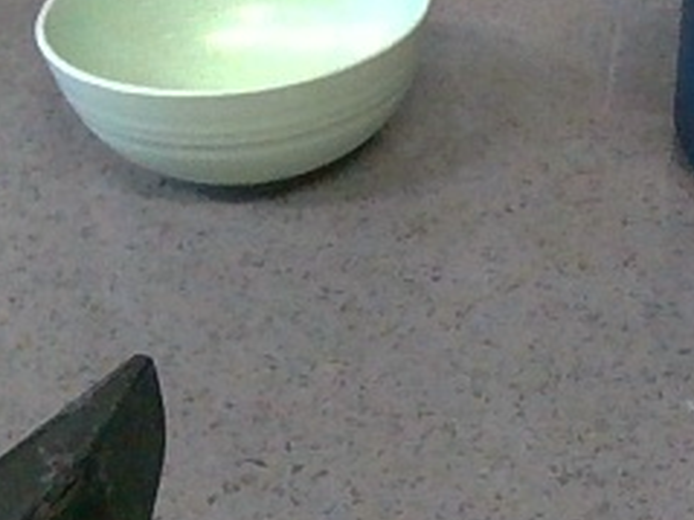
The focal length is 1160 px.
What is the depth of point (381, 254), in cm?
37.0
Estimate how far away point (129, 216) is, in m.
0.39
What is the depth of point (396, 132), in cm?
43.3
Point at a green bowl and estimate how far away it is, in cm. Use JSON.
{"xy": [239, 56], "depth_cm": 45.7}
